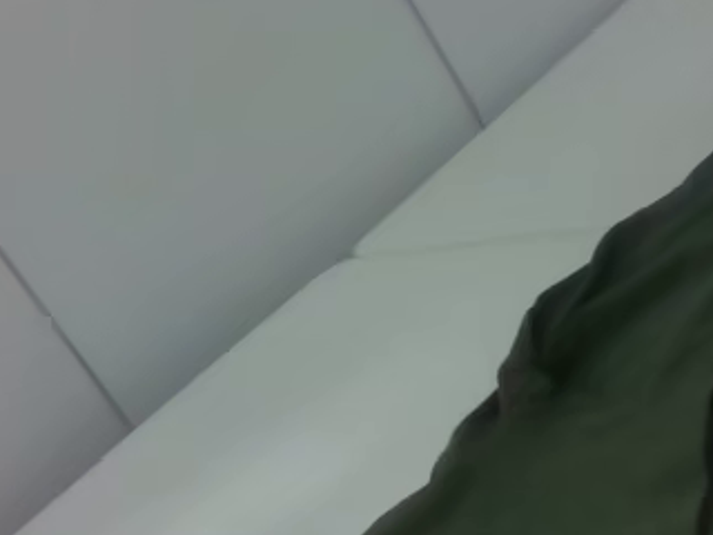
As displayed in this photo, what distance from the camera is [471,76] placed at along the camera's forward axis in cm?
118.4

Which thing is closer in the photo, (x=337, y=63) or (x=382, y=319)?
(x=382, y=319)

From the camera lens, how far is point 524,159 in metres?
0.999

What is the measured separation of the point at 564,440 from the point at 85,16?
596 mm

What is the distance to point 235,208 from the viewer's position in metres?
1.078

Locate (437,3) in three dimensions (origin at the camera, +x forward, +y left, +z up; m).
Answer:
(1.166, -0.070, 0.227)

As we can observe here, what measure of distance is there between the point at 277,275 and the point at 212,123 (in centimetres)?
13.3

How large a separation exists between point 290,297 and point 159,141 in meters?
0.166

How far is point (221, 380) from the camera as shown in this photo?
951 millimetres

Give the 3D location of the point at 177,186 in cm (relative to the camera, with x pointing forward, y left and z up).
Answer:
(105.6, 14.0, 6.4)

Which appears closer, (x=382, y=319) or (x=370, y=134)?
(x=382, y=319)

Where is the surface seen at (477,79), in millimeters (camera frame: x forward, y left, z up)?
(1187, -106, 165)

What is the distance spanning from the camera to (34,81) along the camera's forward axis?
3.285 ft

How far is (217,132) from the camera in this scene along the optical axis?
3.515 feet

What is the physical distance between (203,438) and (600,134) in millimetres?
344

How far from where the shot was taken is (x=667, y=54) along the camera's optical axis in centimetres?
101.9

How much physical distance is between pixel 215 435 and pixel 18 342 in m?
0.220

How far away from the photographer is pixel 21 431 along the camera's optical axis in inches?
39.20

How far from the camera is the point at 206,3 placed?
106.4 cm

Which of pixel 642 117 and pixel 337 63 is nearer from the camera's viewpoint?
pixel 642 117

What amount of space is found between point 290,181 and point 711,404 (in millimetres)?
611
